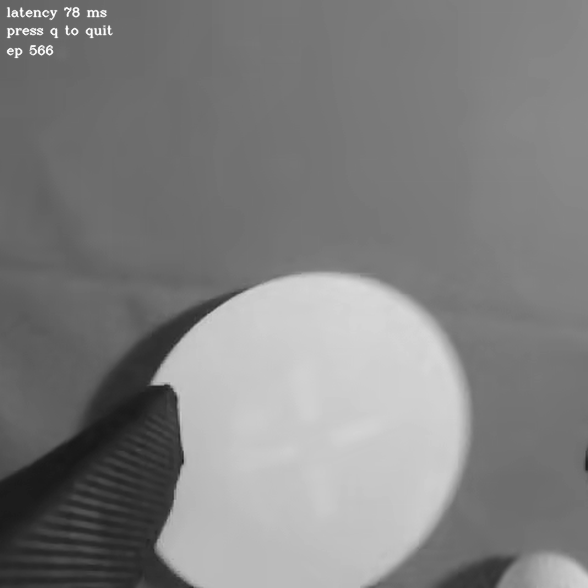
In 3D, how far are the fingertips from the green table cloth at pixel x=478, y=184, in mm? About 136 millimetres
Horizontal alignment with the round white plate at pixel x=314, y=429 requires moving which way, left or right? Left
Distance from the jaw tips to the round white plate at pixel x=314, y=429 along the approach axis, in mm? About 84 millimetres
